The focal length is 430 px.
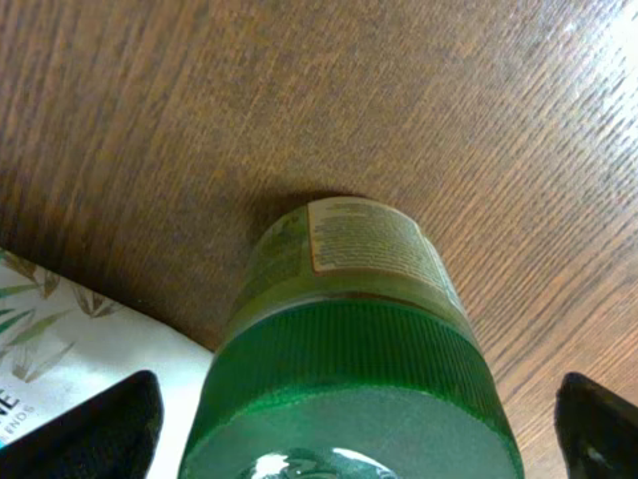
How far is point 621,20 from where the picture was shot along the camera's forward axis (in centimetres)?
11.4

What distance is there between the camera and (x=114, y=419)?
0.269 feet

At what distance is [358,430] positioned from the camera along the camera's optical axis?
0.239ft

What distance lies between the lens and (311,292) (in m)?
0.09

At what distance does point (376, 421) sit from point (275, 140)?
91 mm

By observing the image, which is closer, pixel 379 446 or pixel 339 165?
pixel 379 446

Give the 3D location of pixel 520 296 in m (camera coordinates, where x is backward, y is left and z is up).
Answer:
(-0.158, -0.076, -0.021)

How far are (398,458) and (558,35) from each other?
0.390 ft

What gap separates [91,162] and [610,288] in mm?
188

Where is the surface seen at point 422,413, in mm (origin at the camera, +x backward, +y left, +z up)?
(-72, -18, -29)

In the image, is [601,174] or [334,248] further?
[601,174]

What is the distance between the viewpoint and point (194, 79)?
5.06 inches

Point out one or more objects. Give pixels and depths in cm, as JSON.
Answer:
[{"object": "round jar", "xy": [360, 246], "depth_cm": 10.8}]

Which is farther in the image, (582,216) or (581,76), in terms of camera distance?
(582,216)

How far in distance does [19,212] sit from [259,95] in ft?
0.30

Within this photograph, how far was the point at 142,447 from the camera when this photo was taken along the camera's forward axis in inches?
3.64

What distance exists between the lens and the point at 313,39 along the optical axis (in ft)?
0.40

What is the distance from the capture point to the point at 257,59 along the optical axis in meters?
0.12
